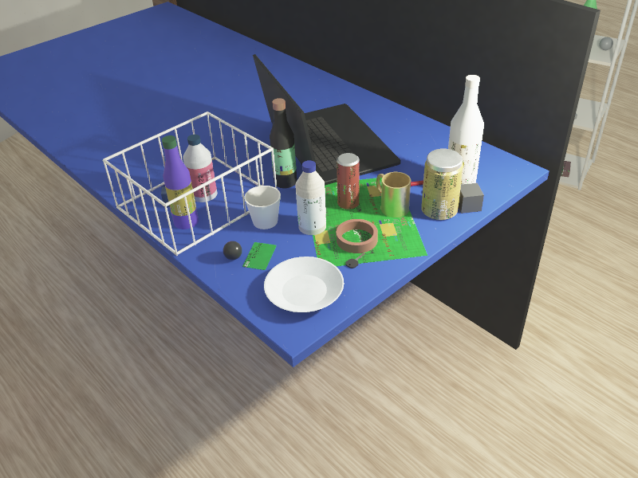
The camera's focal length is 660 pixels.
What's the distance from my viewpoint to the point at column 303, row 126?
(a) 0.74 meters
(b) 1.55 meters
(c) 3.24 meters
(b) 1.55 meters
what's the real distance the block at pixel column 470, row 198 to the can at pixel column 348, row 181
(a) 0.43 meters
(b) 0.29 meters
(b) 0.29 meters
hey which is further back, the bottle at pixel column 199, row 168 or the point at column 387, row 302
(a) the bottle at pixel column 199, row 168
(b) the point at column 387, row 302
(b) the point at column 387, row 302
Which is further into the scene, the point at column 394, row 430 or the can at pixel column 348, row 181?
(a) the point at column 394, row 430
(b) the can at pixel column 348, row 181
(a) the point at column 394, row 430
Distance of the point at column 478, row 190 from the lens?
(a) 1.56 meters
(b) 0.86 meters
(a) 1.56 meters
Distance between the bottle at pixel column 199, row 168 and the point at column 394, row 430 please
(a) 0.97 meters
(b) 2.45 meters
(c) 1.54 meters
(a) 0.97 meters
